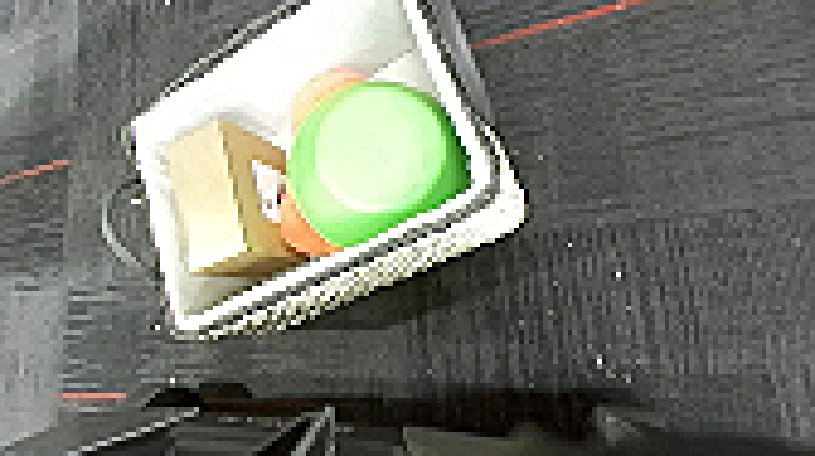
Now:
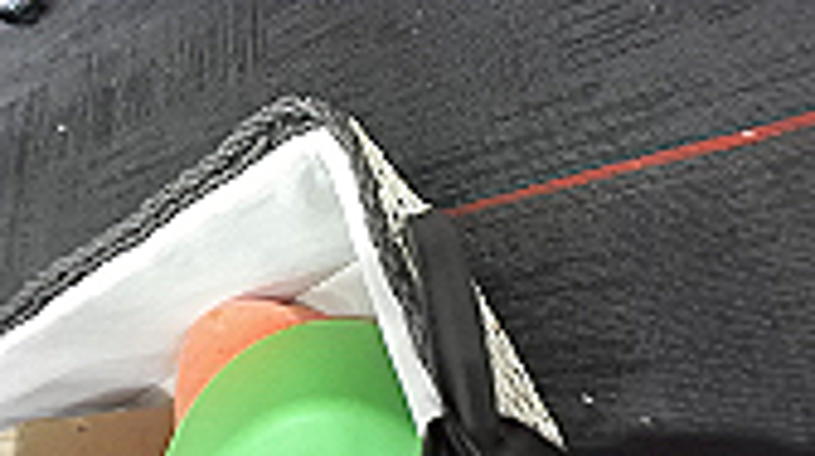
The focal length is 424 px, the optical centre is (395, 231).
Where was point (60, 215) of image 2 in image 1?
[173, 64]
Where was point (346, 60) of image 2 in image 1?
out of view
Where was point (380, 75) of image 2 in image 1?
out of view
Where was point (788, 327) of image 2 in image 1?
[618, 105]
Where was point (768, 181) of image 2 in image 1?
[625, 30]
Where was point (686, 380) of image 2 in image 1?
[565, 135]
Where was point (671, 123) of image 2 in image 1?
out of view
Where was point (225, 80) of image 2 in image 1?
out of view
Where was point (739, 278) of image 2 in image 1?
[600, 83]
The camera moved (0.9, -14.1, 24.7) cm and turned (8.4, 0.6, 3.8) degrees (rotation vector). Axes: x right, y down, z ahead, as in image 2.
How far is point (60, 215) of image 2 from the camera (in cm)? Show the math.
In image 1: (173, 64)
Lens distortion: small
With the camera's turn undone = (173, 64) rotated by (-8.4, -0.6, -3.8) degrees = (169, 146)
Parallax in x = 169 - 60 = 109 px
Pixels from centre = 169 - 395 = -226 px
Depth = (focal length · move right - pixels from centre · move ahead) / parallax = (424 · 0.9 - (-226) · 24.7) / 109 = (381.6 - (-5582.2)) / 109 = 5963.8 / 109 = 54.7 cm
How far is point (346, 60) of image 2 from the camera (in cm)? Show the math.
In image 1: out of view, so can't triangulate
Estimated depth ≈ 41.9 cm
